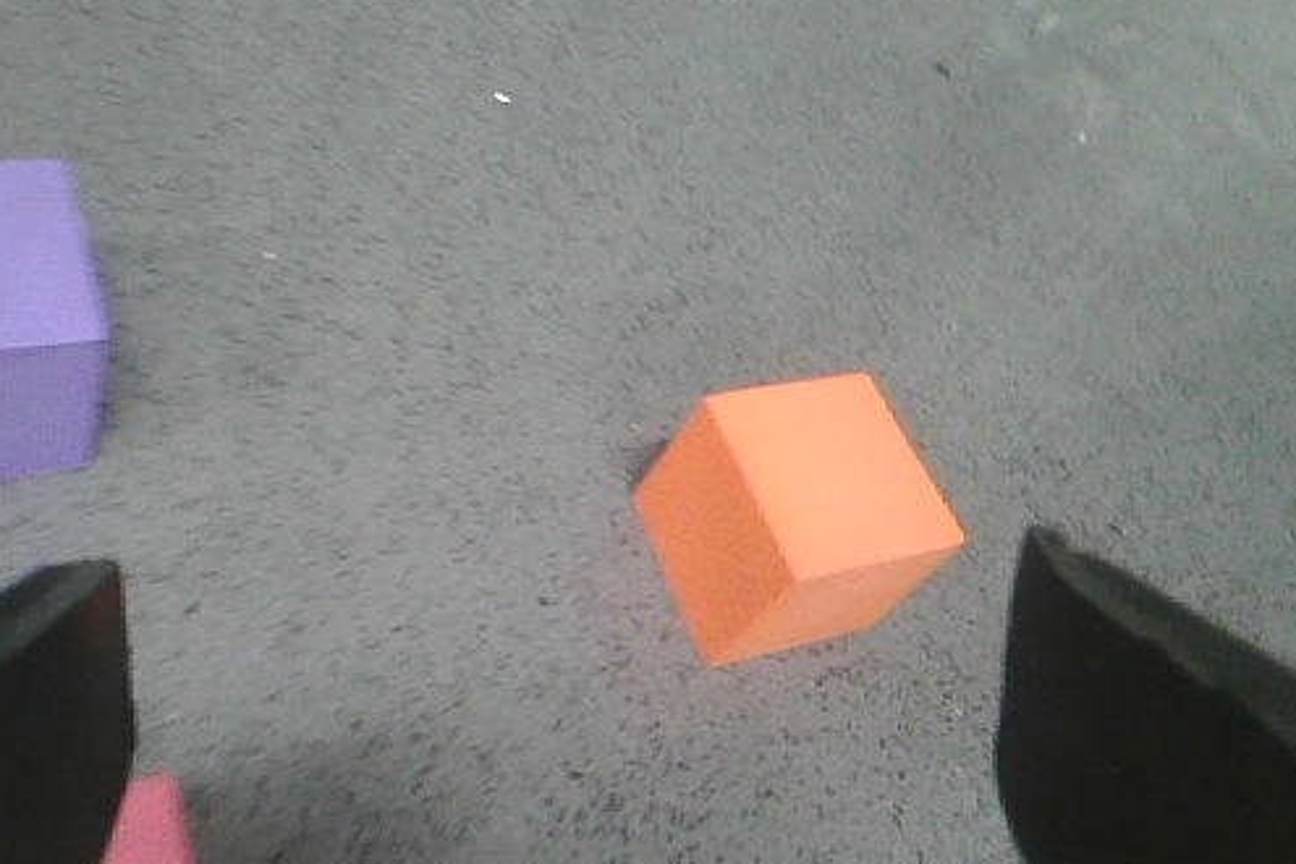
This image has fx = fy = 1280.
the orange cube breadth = 8.2 cm
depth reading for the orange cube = 35.1 cm
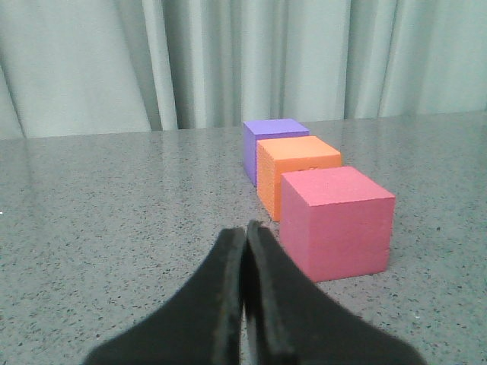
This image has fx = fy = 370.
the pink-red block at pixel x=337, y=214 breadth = 8.1 cm
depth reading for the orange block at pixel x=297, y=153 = 32.7 cm
